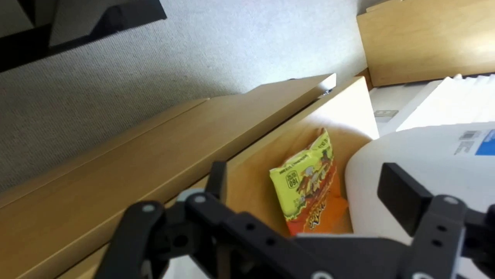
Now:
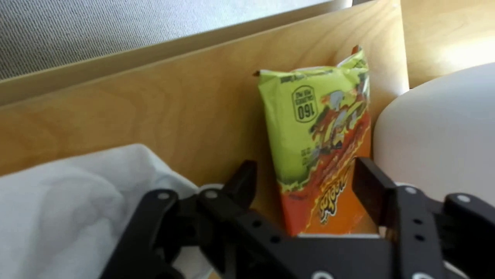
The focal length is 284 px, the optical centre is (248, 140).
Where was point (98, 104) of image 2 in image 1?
hidden
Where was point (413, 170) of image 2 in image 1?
[367, 196]
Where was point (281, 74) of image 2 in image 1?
[279, 170]
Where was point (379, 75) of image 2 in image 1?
[351, 133]
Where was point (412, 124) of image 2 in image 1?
[365, 170]
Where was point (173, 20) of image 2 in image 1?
[208, 47]
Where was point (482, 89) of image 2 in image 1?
[397, 155]
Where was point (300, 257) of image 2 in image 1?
on the gripper
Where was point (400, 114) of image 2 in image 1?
[360, 162]
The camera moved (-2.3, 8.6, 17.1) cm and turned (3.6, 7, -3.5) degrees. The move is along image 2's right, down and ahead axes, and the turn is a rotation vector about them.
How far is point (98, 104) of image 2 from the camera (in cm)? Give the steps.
Match in image 1: hidden, so can't triangulate
Depth by eye ≈ 10.7 cm
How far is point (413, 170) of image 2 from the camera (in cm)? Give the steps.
Match in image 1: (367, 196)
Lens distortion: small
Corrected for the turn = (367, 196) rotated by (-3.6, -7, 3.5) degrees = (325, 218)
Parallax in x = 325 - 413 = -88 px
Pixels from centre = 325 - 248 = 77 px
Depth = (focal length · move right - pixels from centre · move ahead) / parallax = (284 · (-2.3) - 77 · 17.1) / (-88) = (-653.2 - 1316.7) / (-88) = -1969.9 / (-88) = 22.4 cm
